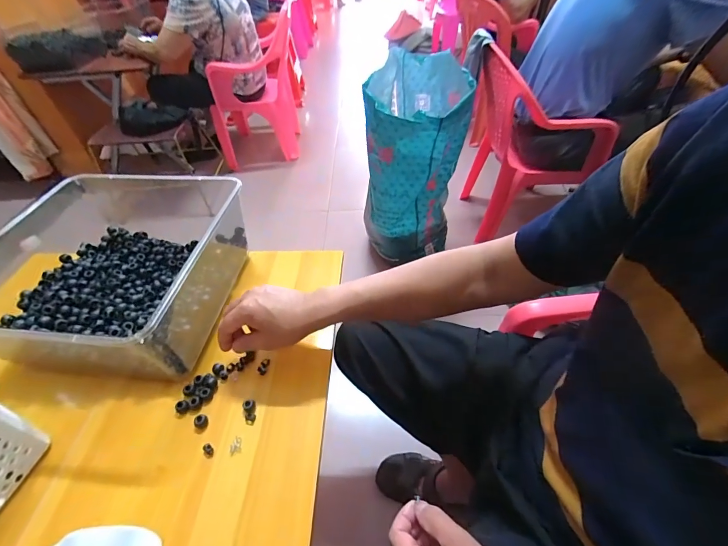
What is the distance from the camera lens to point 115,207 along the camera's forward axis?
56.45 inches

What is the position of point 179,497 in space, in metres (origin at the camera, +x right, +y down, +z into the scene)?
(-0.197, 0.239, 0.361)

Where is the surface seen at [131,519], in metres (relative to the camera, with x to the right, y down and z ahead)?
(-0.240, 0.253, 0.349)

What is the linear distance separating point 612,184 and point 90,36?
2032 millimetres

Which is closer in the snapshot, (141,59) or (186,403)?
(186,403)

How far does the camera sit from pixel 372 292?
411mm

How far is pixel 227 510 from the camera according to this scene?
0.355 m

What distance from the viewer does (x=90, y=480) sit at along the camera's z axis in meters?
0.379

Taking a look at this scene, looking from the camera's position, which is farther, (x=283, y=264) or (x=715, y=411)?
(x=283, y=264)

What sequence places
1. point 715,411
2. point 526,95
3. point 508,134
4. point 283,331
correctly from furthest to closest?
point 508,134 → point 526,95 → point 283,331 → point 715,411

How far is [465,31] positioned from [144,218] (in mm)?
1679

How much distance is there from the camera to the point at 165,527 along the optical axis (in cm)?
34.0

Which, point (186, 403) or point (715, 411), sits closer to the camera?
point (715, 411)

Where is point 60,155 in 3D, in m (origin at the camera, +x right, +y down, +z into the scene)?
(-1.582, -0.614, 1.769)

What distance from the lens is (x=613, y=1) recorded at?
2.677ft

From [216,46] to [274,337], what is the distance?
1.527 meters

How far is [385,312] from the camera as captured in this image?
415 mm

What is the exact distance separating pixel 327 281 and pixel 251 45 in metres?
1.408

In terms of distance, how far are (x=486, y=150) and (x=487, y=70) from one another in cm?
36.9

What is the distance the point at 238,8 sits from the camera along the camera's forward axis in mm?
1390

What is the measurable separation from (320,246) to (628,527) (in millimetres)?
1337

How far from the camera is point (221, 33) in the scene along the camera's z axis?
1.355m

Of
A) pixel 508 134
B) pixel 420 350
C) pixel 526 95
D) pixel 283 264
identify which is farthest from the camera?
pixel 508 134
